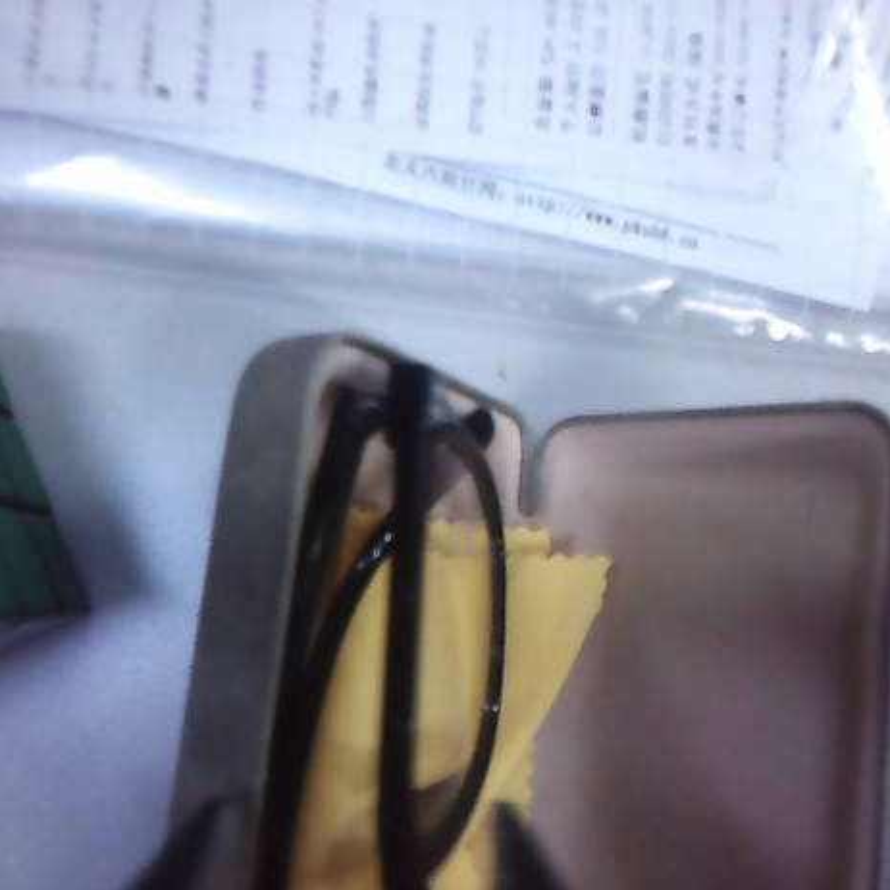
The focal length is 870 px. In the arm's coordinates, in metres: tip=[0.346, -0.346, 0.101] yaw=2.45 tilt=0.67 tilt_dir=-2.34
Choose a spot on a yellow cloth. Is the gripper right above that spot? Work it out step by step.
Yellow cloth: at (555, 592)
Going straight down, the gripper lands at: (363, 782)
Offset right in the image ~ 0.031 m
Offset up in the image ~ 0.026 m
Image right, in the arm's axes = (cos(yaw), sin(yaw)) = (cos(2.45), sin(2.45)) = (-0.770, 0.638)
Image up, in the arm's axes = (-sin(yaw), cos(yaw)) = (-0.638, -0.770)
Move = offset right * image right + offset up * image up = 0.031 * (-0.770, 0.638) + 0.026 * (-0.638, -0.770) = (-0.040, 0.000) m
Goal = tip + move = (0.346, -0.346) + (-0.040, 0.000) = (0.306, -0.346) m
Distance to move = sqrt((-0.040)**2 + 0.000**2) = 0.040 m
Lined up (within 0.02 m)? 0.040 >= 0.02, so no
